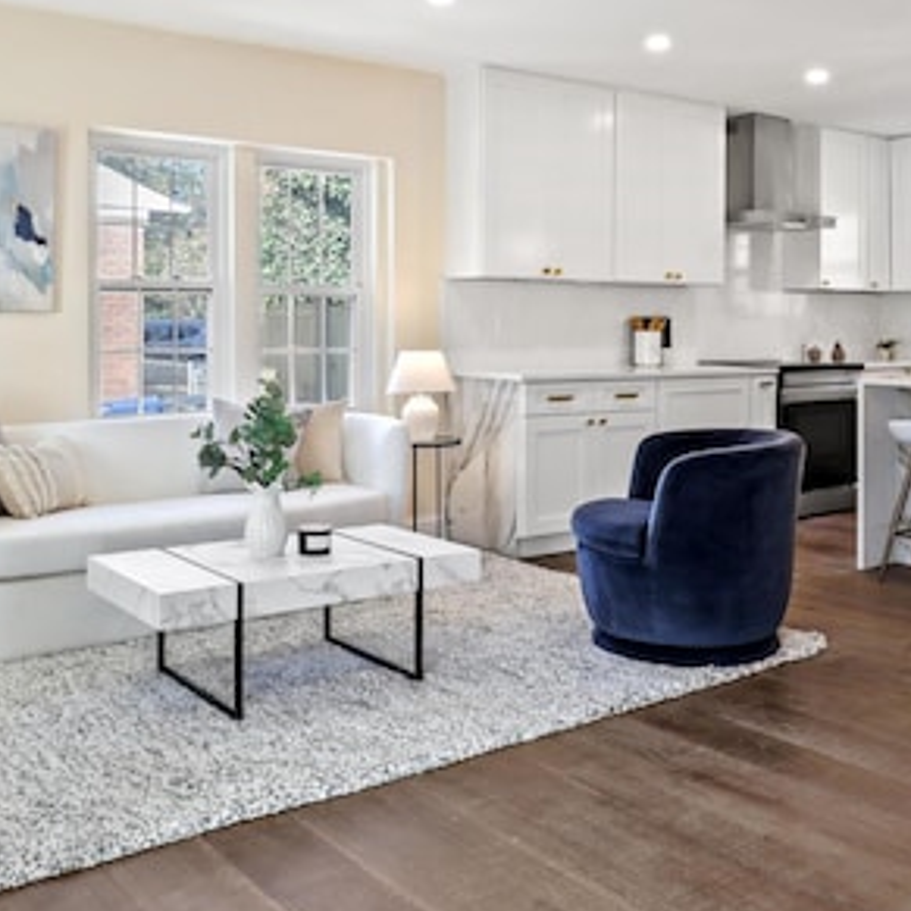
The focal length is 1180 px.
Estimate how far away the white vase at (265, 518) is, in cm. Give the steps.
Edge pixels: (266, 487), (265, 559)
True size ~ 23.0 cm
Size in the image = sqrt((266 - 265)**2 + (559 - 487)**2) = 72 px
Distance from the camera = focal length * true size / size in the image = 1180 * 23.0 / 72 = 376.9 cm
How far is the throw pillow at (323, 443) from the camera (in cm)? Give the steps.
Edge pixels: (320, 404), (319, 483)
True size ~ 35.4 cm
Size in the image = sqrt((320 - 319)**2 + (483 - 404)**2) = 79 px
Distance from the camera = focal length * true size / size in the image = 1180 * 35.4 / 79 = 528.8 cm
